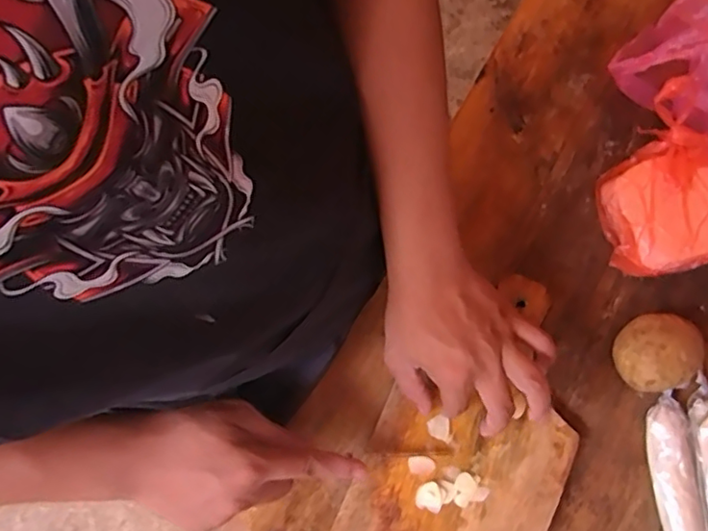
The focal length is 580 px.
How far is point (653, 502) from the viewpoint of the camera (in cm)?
45.2

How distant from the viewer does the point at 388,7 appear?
0.348 metres

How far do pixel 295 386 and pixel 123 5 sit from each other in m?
0.374

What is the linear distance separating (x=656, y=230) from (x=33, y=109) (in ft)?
1.475

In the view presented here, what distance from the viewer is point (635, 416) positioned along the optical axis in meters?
0.472

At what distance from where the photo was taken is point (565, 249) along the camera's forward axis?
1.696 feet

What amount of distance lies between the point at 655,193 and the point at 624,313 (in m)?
0.110

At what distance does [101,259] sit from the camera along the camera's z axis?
24.8 centimetres

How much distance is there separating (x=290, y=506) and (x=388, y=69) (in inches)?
14.11

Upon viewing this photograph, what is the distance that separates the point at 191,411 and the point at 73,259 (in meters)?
0.217

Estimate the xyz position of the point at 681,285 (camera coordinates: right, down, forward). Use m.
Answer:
(0.305, 0.018, 0.496)

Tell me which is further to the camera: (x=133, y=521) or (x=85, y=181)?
(x=133, y=521)

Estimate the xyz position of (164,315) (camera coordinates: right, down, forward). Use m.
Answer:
(-0.084, 0.023, 0.290)

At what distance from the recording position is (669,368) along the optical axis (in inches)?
16.99

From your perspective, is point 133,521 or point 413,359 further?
point 133,521

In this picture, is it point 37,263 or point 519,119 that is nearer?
point 37,263

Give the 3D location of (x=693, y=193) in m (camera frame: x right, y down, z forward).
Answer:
(0.297, -0.063, 0.466)

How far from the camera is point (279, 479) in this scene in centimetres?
42.7

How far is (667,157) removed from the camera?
1.574 feet

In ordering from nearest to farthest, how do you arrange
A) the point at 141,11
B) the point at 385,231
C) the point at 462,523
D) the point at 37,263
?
the point at 141,11 → the point at 37,263 → the point at 385,231 → the point at 462,523

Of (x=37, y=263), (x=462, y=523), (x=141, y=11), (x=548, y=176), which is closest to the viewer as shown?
(x=141, y=11)

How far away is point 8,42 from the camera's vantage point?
0.596 ft

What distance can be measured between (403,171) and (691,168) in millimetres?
274
